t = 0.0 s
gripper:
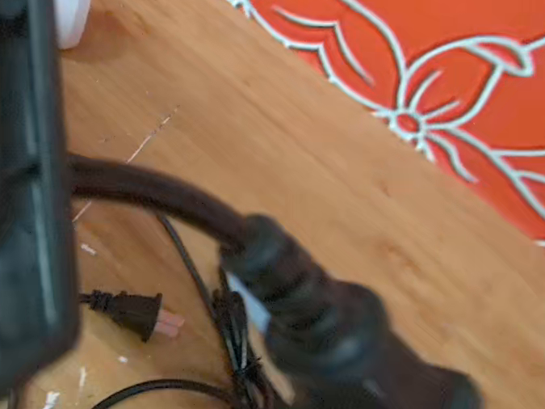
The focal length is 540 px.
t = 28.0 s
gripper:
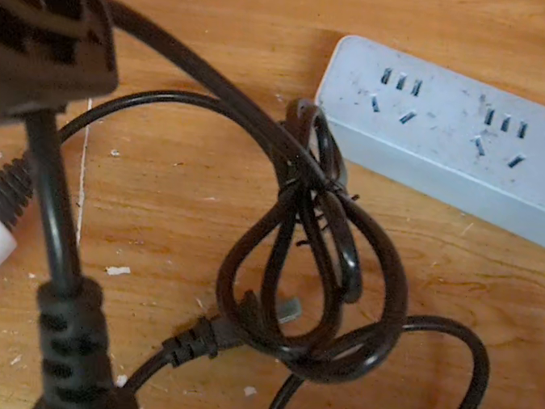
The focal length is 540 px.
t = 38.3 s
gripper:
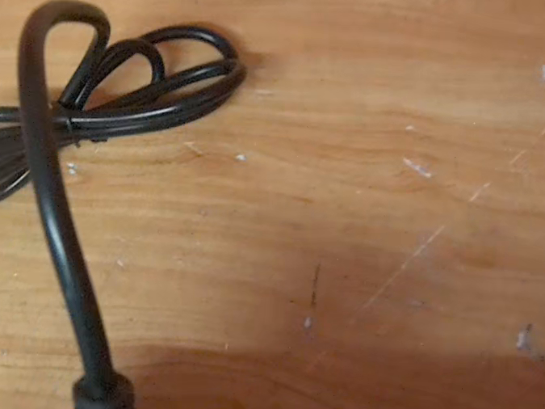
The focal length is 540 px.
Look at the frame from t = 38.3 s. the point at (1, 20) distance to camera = 20.4 cm
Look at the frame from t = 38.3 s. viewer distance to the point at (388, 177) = 17.9 cm
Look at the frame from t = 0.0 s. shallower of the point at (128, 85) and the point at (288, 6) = The point at (128, 85)
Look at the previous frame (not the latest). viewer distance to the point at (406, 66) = 26.4 cm
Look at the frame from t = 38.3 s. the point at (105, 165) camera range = 18.0 cm
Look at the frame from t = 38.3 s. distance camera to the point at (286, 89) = 19.1 cm
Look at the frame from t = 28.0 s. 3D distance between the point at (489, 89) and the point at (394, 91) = 3.9 cm
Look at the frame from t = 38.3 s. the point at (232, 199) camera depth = 17.6 cm
